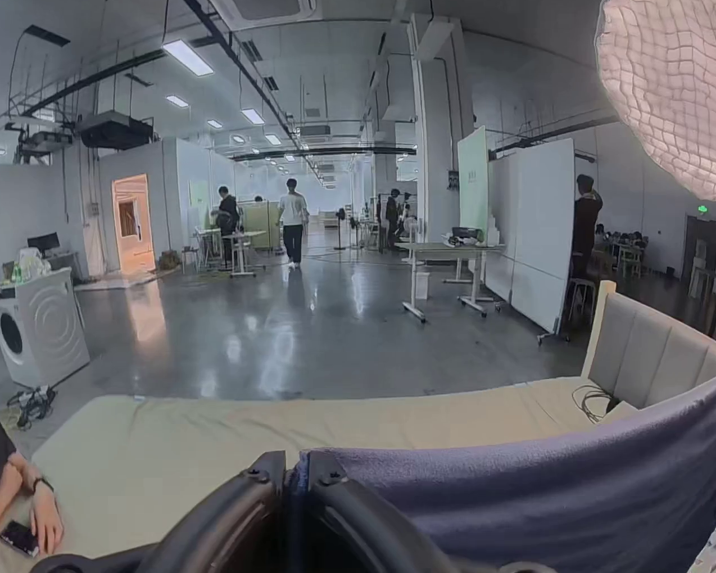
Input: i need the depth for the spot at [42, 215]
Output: 4.45 m
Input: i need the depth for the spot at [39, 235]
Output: 4.38 m
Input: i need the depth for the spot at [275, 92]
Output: 6.25 m
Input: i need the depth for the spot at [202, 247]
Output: 5.94 m
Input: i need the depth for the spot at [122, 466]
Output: 0.59 m
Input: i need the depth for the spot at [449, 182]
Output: 5.78 m
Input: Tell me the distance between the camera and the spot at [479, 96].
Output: 5.57 m
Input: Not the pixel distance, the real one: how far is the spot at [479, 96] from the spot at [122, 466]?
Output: 7.32 m
